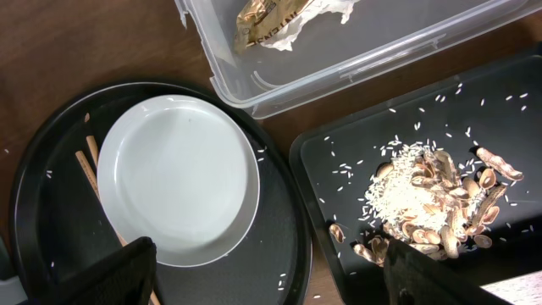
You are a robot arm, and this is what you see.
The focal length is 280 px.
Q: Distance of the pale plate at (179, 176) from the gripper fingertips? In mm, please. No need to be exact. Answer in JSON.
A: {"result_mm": 240}
